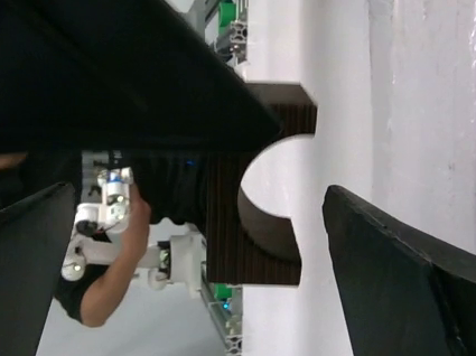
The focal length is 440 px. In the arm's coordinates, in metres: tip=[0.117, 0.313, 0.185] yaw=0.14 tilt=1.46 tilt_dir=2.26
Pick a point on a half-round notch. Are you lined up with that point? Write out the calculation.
Half-round notch: at (239, 254)
Going straight down, the gripper lands: right of the image
Error right in the image ≈ 0.014 m (measured in the arm's xy plane; from this camera angle, the point appears left of the landing spot)
Error up in the image ≈ -0.019 m
Image right, in the arm's axes = (cos(yaw), sin(yaw)) = (cos(0.14), sin(0.14)) = (0.990, 0.140)
Image up, in the arm's axes = (-sin(yaw), cos(yaw)) = (-0.140, 0.990)
Move = error right × image right + error up × image up = 0.014 × (0.990, 0.140) + (-0.019) × (-0.140, 0.990) = (0.017, -0.017) m
New position = tip + move = (0.117, 0.313) + (0.017, -0.017) = (0.134, 0.296) m
Length of the move = √(0.017² + (-0.017)²) = 0.024 m
Lined up (within 0.02 m)? 0.024 ≥ 0.02, so no
